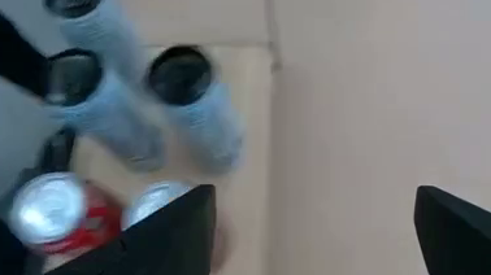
Q1. With pixel x growing to the right, is the gripper's x-coordinate smaller or larger than the white-and-red canned beverage at x=66, y=213's in the camera image?
A1. larger

Q2. To swap the places of the silver canned beverage at x=187, y=88 and the white-and-red canned beverage at x=66, y=213, which way in the image must the silver canned beverage at x=187, y=88 move, left or right?
A2. left

